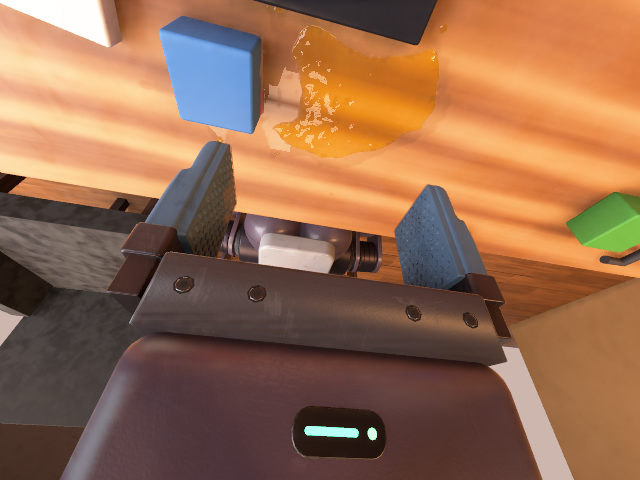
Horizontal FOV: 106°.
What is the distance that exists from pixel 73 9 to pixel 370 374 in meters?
0.213

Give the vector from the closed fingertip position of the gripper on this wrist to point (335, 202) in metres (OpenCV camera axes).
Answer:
(0.013, -0.013, 0.113)

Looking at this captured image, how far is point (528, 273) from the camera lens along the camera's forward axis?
1.726 metres

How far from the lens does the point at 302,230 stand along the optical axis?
645mm

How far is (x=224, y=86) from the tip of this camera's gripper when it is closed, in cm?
8.2

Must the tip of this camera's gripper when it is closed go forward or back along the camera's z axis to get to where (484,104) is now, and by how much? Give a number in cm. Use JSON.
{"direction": "forward", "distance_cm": 3.5}

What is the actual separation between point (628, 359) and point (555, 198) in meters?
2.548

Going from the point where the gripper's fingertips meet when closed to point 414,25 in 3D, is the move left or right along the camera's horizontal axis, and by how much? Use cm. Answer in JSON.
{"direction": "right", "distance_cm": 4.6}

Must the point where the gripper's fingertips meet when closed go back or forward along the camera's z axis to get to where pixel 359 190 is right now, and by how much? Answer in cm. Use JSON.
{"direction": "forward", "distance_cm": 9.9}

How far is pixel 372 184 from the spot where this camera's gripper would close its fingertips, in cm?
10.7

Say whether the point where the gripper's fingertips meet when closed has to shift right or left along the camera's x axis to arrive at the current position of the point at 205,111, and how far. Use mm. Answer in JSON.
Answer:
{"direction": "left", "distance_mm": 72}

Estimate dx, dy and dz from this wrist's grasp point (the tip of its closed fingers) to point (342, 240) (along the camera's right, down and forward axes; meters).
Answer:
(0.055, 0.026, 0.502)

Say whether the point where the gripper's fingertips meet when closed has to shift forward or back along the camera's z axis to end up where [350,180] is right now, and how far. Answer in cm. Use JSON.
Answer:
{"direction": "forward", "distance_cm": 9.1}

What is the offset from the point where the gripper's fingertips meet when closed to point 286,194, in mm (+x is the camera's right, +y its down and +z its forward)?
(-35, -20, 108)

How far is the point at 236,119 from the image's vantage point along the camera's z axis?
0.489ft

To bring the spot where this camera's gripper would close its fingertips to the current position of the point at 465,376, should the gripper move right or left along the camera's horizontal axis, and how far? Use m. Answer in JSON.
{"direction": "right", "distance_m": 0.033}

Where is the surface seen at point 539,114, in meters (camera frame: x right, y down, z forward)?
(0.151, -0.086, 0.167)

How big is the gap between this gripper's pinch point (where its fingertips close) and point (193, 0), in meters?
0.124

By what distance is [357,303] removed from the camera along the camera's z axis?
0.218 ft

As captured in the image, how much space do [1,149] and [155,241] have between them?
277mm
